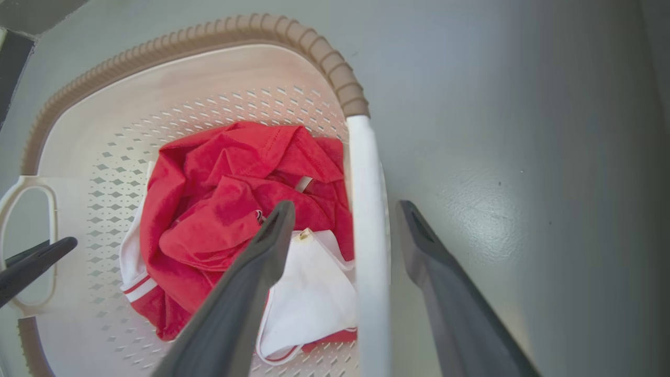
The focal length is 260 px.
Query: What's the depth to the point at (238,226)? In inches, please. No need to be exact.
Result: 7 in
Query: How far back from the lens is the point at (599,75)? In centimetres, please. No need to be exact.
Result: 18 cm
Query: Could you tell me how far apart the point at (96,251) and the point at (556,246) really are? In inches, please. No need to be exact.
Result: 16 in
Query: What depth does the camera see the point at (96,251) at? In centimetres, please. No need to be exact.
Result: 23 cm
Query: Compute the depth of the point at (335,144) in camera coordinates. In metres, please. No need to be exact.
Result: 0.22 m
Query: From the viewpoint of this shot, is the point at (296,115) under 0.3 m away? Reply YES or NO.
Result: YES
